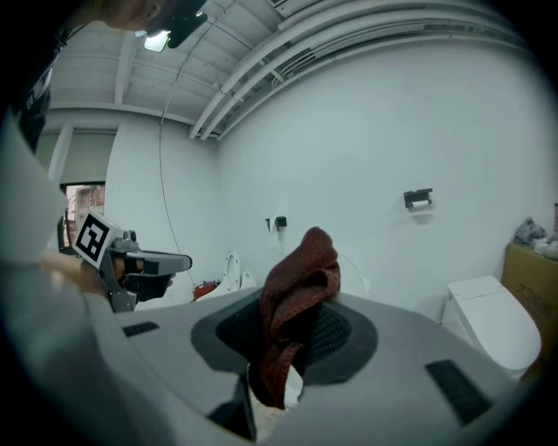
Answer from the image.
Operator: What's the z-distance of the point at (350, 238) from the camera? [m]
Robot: 0.907 meters.
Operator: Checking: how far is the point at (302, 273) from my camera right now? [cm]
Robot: 8.3 centimeters.
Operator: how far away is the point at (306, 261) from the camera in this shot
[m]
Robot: 0.086 meters.
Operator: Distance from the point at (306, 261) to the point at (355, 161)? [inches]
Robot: 40.3 inches.
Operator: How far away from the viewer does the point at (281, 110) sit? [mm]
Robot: 1176 millimeters.
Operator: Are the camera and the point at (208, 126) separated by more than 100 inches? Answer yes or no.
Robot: No.
